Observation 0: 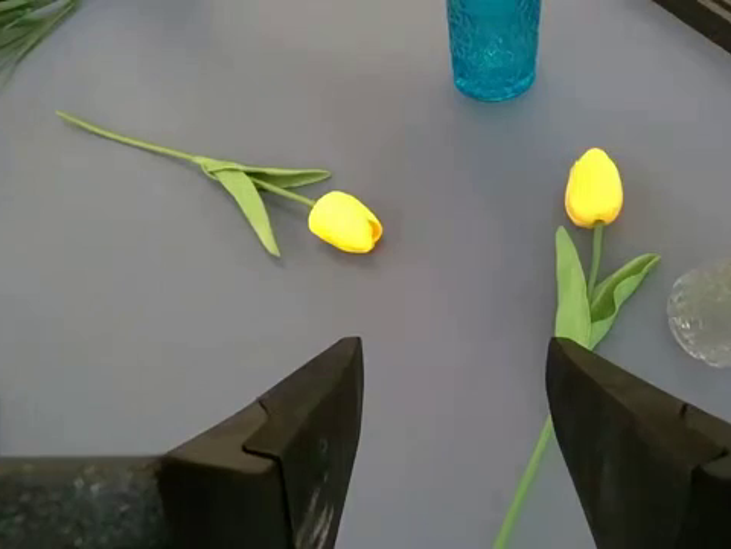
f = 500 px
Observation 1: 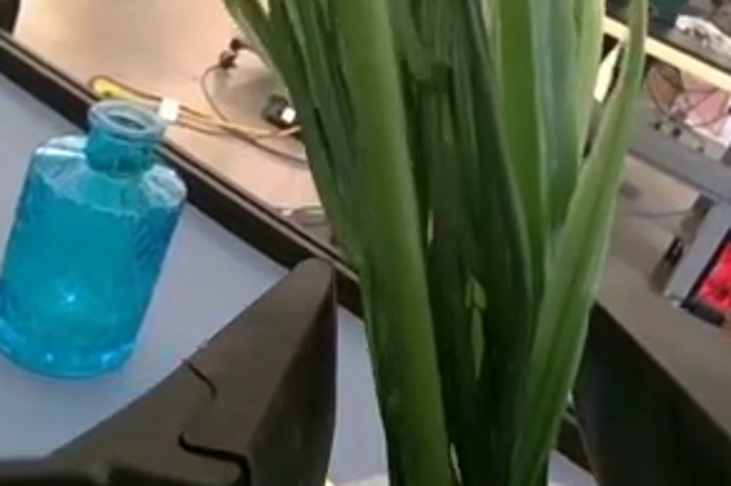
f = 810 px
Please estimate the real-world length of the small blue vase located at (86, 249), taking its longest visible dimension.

Approximately 0.117 m.

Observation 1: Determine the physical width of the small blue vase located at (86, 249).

Approximately 0.060 m.

